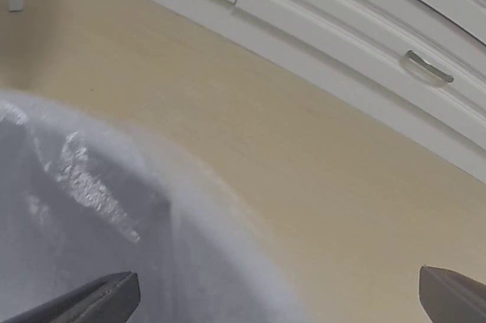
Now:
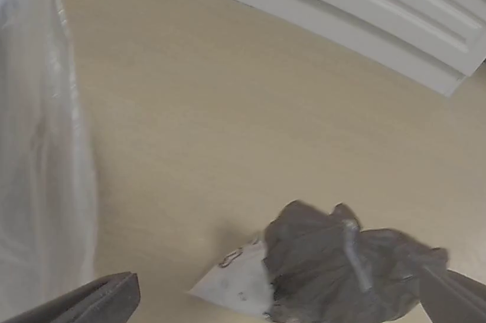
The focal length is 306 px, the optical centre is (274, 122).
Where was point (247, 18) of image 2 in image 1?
[325, 108]
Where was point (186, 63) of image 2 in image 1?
[278, 172]
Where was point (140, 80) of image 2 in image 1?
[235, 195]
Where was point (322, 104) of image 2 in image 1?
[404, 218]
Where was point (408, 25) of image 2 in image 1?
[482, 129]
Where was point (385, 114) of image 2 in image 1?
[456, 223]
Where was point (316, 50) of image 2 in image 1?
[392, 148]
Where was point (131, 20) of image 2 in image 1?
[215, 110]
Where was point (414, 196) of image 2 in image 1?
hidden
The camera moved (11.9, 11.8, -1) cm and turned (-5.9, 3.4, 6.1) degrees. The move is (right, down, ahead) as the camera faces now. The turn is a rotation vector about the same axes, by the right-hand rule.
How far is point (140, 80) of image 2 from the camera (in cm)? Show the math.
Match in image 1: (235, 195)
Lens distortion: too large to triangulate
Depth ≈ 40.0 cm
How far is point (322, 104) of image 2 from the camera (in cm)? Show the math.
Match in image 1: (404, 218)
Lens distortion: too large to triangulate
Depth ≈ 51.0 cm
